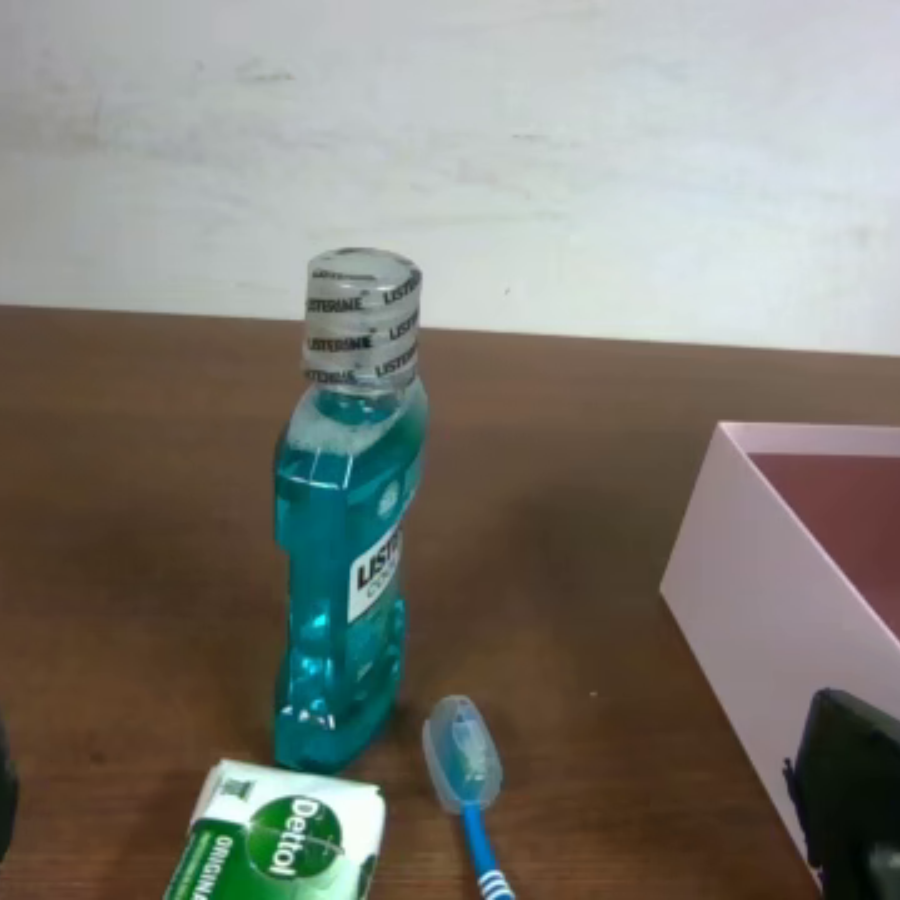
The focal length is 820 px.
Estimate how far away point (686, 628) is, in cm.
36.0
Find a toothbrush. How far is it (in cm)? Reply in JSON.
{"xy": [456, 746], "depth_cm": 27.6}
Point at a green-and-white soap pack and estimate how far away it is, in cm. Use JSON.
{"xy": [286, 828], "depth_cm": 23.0}
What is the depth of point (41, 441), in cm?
44.7
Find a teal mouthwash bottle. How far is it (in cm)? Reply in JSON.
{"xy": [356, 426], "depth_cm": 22.4}
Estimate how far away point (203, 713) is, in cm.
30.1
